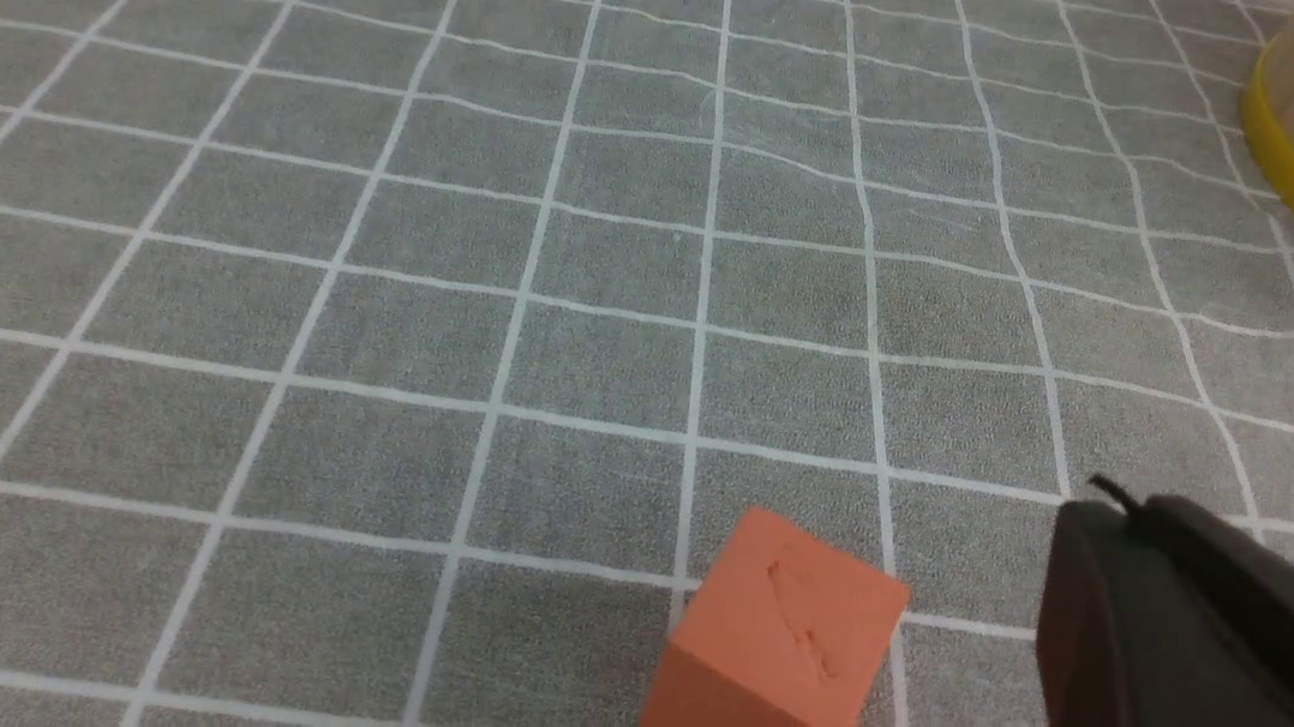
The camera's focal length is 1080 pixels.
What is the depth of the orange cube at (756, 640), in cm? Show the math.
Real span: about 3.4 cm
Edge pixels: (687, 610), (869, 689)
Span in pixels = sqrt((869 - 687)^2 + (689 - 610)^2) = 198 px
Depth = focal length * real span / span in pixels = 1080 * 3.4 / 198 = 18.5 cm
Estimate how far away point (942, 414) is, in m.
0.28
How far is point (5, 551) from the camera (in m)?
0.21
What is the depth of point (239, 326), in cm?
25.7
